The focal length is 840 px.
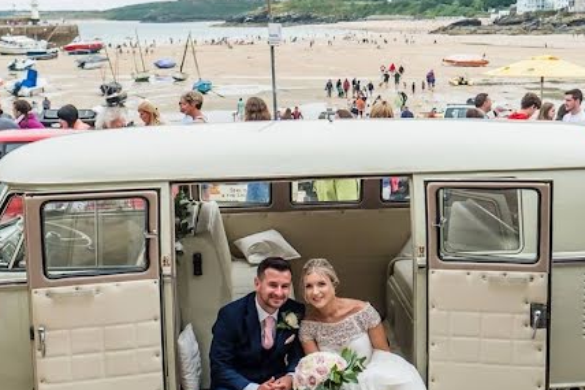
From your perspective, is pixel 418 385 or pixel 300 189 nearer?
pixel 418 385

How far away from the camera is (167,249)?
17.2 feet

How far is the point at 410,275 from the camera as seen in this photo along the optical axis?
6.20 m

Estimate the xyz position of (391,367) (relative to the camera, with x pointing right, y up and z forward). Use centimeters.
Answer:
(64, -111, 538)

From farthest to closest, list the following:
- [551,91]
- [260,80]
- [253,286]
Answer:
[260,80] → [551,91] → [253,286]

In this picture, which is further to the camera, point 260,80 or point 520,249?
point 260,80

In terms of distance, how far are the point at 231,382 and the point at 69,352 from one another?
1.02 metres

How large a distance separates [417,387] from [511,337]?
68cm

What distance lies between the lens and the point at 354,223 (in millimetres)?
7237

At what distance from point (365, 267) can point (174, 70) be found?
5144cm

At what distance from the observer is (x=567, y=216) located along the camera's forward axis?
530cm

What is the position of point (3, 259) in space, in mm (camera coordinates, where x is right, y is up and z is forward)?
(-1828, -409, 5362)

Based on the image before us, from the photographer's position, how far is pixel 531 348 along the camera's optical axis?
5279 mm

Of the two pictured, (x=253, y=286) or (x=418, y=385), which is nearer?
(x=418, y=385)

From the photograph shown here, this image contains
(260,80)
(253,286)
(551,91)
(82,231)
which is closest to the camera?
(82,231)

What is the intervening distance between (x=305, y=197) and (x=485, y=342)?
247cm

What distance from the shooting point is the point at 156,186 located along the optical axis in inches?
207

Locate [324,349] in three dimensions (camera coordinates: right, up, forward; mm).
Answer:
(213, -1020, 5505)

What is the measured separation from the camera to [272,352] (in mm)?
5499

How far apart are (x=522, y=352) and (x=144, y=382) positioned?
7.90ft

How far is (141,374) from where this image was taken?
5252 mm

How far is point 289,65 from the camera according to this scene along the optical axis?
195 ft

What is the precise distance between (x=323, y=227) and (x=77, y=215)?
2.58 meters
